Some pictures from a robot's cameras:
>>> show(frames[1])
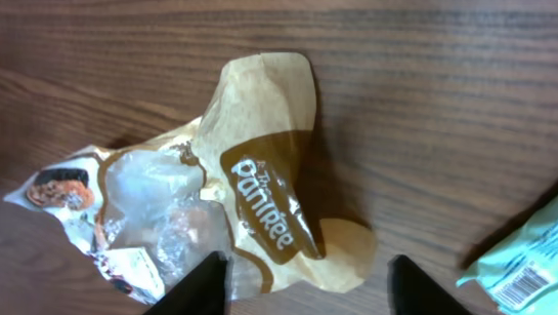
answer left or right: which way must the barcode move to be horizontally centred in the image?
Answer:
left
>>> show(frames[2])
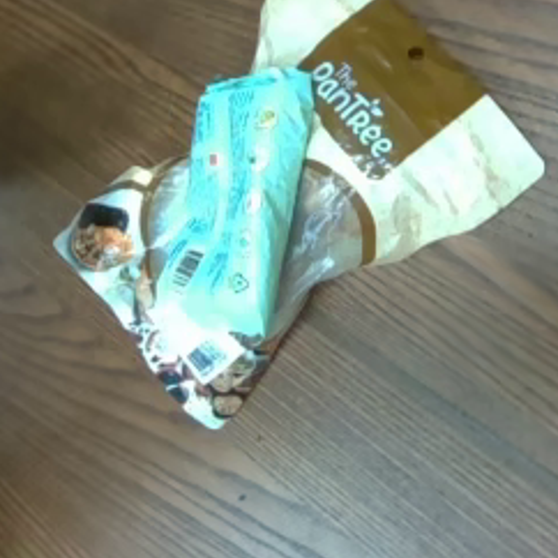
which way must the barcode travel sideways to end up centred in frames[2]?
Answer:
right
